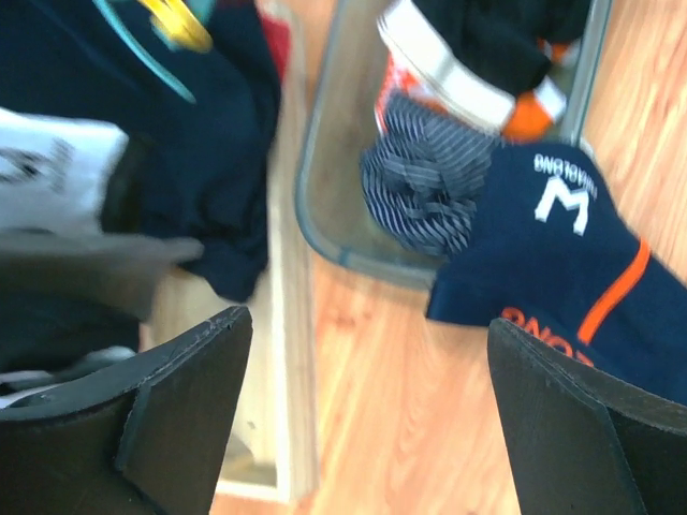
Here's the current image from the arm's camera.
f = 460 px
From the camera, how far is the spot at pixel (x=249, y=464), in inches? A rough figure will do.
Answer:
roughly 21 inches
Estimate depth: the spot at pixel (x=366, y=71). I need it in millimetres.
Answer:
roughly 519 millimetres
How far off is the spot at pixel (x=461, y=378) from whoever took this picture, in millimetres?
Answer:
roughly 424 millimetres
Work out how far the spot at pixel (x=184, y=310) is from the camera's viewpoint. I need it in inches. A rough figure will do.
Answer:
roughly 26 inches
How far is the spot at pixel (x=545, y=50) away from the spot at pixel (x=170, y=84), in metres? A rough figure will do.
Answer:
roughly 0.35 metres
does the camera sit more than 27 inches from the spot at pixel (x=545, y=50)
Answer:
no
